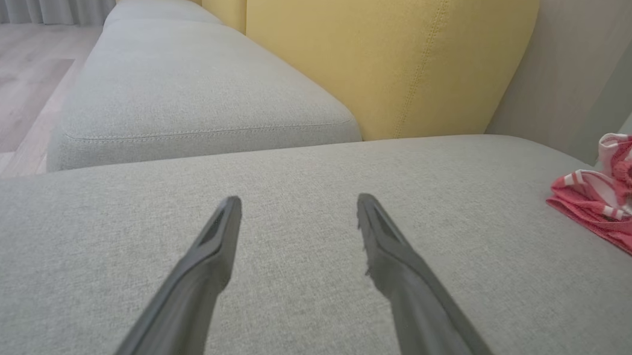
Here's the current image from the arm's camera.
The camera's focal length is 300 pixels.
[INFO] shallower of the point at (277,88) and the point at (172,164): the point at (172,164)
[INFO] 3D dist the point at (369,27) to the point at (277,88): 236 mm
[INFO] the point at (369,27) depth (from camera): 636 mm
